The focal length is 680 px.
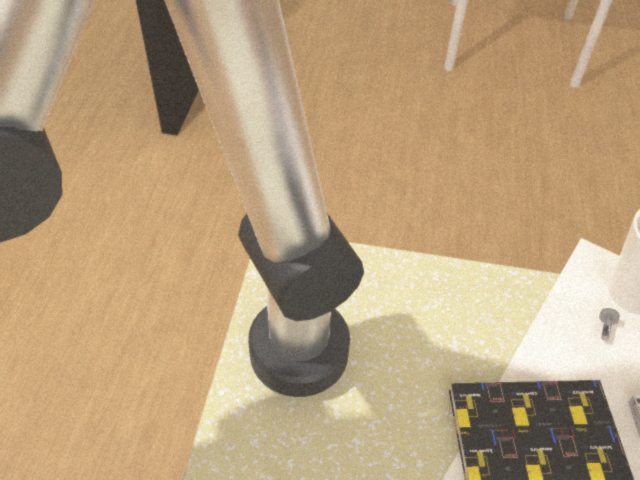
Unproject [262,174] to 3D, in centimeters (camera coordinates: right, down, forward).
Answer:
(-3.6, -4.1, 42.5)

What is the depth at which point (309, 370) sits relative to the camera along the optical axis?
2.034ft

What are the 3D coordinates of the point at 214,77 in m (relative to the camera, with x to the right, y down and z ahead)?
(-0.057, -0.087, 0.363)

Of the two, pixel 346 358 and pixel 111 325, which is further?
pixel 111 325

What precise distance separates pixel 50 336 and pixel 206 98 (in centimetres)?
119.2

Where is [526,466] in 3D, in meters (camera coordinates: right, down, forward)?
(0.180, 0.197, 0.587)

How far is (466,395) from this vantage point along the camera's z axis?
63.0 cm

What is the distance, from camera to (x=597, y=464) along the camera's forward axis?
1.936ft

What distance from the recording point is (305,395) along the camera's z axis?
2.082 ft

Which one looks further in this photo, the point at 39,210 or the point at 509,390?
the point at 509,390

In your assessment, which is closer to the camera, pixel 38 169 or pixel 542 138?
pixel 38 169

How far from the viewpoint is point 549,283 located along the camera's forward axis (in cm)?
73.6

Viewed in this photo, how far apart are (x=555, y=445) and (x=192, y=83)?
155.1 centimetres

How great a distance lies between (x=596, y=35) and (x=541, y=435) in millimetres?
1602

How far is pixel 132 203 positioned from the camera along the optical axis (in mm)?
1680

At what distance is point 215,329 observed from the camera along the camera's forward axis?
1.449 m

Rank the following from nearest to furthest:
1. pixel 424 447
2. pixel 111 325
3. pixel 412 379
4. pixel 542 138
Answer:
pixel 424 447
pixel 412 379
pixel 111 325
pixel 542 138

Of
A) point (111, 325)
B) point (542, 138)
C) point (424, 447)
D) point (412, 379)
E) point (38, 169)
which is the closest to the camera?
point (38, 169)

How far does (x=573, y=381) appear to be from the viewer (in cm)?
64.2

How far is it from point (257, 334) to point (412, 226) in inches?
41.73

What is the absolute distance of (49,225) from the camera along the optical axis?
162.6cm

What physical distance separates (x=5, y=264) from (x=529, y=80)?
60.87 inches

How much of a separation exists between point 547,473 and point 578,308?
0.655 ft
